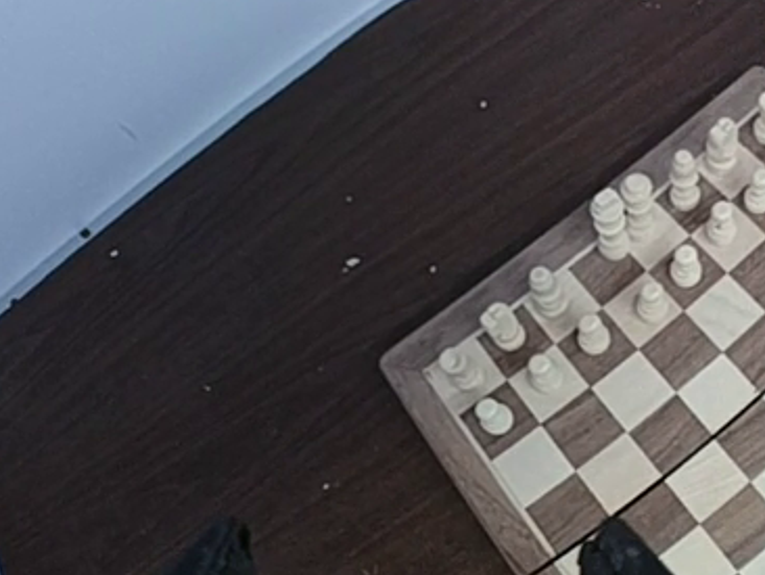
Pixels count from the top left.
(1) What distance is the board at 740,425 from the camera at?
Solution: About 11.6 inches
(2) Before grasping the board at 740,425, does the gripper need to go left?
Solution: No
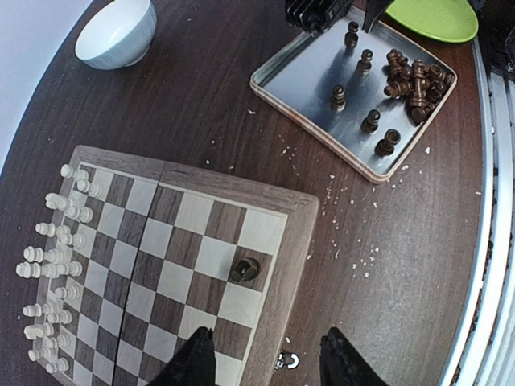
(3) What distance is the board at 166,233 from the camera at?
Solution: About 8.8 inches
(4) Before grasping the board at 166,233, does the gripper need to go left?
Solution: Yes
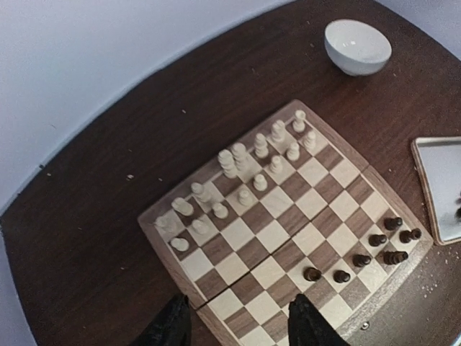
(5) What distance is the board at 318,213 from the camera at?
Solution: About 11.0 inches
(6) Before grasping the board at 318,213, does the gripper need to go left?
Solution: No
